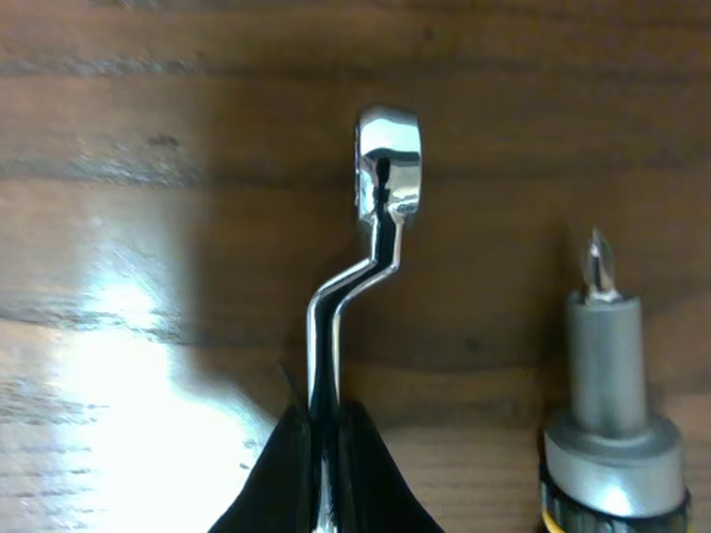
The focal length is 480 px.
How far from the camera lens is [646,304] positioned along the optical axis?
0.10m

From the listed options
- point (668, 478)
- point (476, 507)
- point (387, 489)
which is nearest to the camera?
point (387, 489)

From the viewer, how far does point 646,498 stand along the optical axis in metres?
0.09

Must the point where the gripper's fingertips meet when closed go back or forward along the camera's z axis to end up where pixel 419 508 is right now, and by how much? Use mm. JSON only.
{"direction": "back", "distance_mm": 34}

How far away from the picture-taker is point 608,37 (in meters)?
0.08

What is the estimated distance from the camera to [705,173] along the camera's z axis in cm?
9.3

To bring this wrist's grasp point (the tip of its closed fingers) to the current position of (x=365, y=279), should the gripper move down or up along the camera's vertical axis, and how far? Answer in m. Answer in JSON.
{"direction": "up", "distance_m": 0.032}

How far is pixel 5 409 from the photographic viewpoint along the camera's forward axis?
8.9cm

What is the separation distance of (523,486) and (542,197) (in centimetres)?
6.6

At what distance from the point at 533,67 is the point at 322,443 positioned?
0.08m

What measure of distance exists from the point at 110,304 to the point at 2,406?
0.104ft

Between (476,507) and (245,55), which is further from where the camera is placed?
(476,507)

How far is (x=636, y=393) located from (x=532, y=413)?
23mm

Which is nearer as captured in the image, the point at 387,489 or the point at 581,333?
the point at 387,489

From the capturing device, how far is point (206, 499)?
0.333 feet

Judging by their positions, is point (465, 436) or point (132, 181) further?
point (465, 436)

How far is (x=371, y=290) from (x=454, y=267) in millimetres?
16

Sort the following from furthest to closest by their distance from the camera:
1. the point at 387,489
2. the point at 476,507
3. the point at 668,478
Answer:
1. the point at 476,507
2. the point at 668,478
3. the point at 387,489

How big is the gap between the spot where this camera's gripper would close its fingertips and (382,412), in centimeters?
1.5

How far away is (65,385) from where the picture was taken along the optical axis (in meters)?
0.09

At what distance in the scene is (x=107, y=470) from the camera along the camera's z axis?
9.6cm

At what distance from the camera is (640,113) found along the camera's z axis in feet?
0.29

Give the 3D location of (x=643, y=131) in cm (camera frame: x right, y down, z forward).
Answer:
(5.1, -2.4, 8.9)

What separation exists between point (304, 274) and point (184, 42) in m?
0.04

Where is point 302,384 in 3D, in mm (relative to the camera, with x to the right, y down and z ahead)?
(-11, 23, 95)

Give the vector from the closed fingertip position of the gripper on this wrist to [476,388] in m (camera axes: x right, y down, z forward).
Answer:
(0.032, -0.009, 0.007)

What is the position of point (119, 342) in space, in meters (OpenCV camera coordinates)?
(-0.045, 0.015, 0.088)
